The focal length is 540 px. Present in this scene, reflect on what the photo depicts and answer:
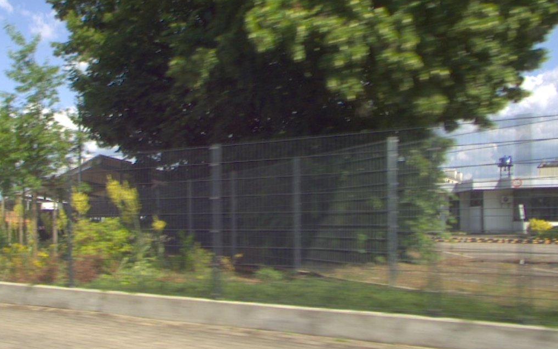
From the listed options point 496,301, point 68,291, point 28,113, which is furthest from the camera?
point 28,113

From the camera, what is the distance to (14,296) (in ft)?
25.9

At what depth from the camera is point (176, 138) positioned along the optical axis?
51.3ft

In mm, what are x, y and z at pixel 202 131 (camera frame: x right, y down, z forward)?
(-2632, -1411, 18431)

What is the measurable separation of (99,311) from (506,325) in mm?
4974

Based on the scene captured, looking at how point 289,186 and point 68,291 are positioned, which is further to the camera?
point 289,186

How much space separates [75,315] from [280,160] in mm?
6921

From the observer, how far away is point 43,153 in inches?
467

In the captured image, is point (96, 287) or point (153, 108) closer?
point (96, 287)

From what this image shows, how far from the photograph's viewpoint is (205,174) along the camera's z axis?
16.7 metres

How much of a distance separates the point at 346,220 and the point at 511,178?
3144 cm

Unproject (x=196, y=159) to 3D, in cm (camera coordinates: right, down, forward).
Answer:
(-266, -49, 1712)

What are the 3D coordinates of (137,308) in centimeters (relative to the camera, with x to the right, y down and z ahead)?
(-189, 172, 693)

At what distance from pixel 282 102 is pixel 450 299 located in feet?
24.4

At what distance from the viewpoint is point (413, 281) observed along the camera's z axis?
360 inches

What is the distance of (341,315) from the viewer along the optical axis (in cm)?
588

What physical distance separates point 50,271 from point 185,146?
27.7 feet

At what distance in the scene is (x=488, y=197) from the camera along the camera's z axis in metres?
42.6

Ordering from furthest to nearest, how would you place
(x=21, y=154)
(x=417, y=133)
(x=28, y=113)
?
(x=28, y=113), (x=21, y=154), (x=417, y=133)

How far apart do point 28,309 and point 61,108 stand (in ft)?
23.3

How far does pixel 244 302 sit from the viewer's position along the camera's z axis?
6532 millimetres

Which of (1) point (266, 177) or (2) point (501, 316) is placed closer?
(2) point (501, 316)

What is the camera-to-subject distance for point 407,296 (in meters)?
6.86
